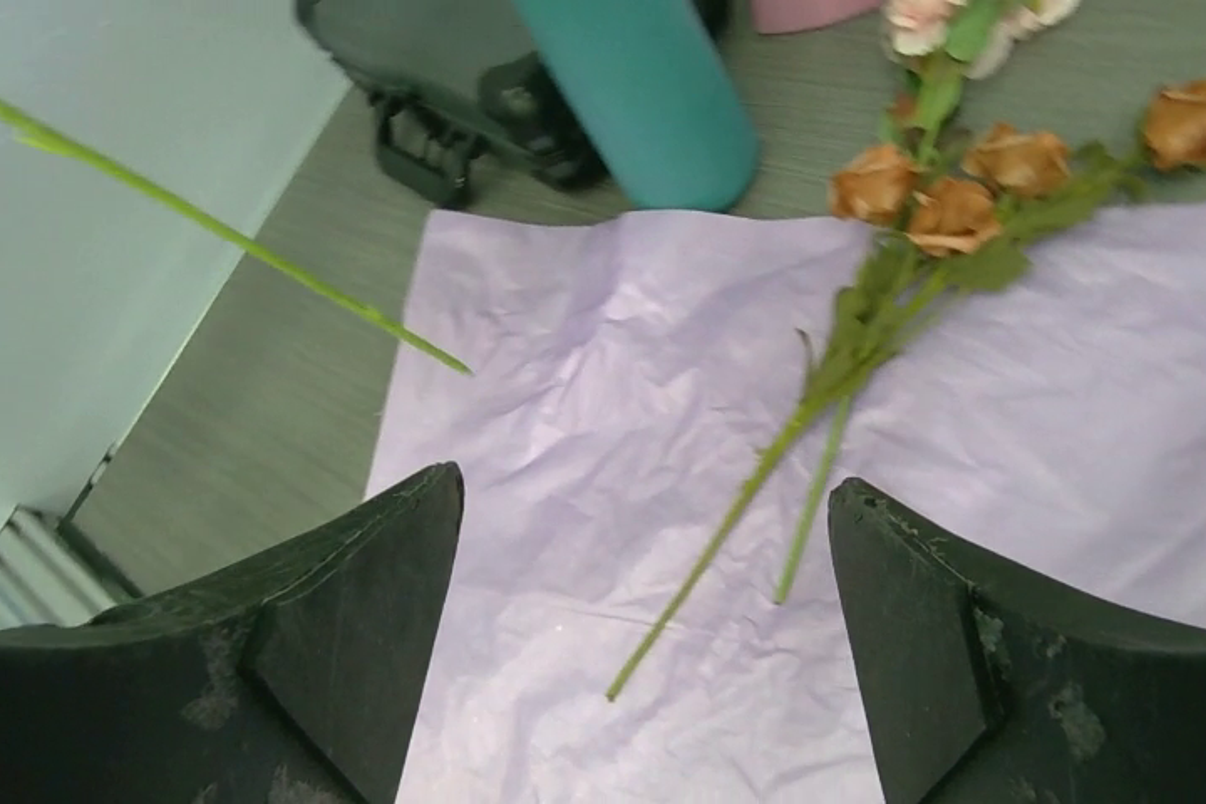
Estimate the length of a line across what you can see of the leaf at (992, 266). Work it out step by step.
True size ≈ 4.1 cm
Edge pixels: (951, 283), (1024, 254)
Size in pixels = √((1024 − 951)² + (283 − 254)²) = 79 px
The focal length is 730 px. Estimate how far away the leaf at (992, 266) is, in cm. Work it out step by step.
Depth = focal length × true size ÷ size in pixels = 730 × 4.1 ÷ 79 = 37.9 cm
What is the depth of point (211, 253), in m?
0.735
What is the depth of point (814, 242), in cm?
46.5
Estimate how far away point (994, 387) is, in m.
0.392
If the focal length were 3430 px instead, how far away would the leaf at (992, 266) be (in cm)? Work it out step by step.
Depth = focal length × true size ÷ size in pixels = 3430 × 4.1 ÷ 79 = 178.0 cm
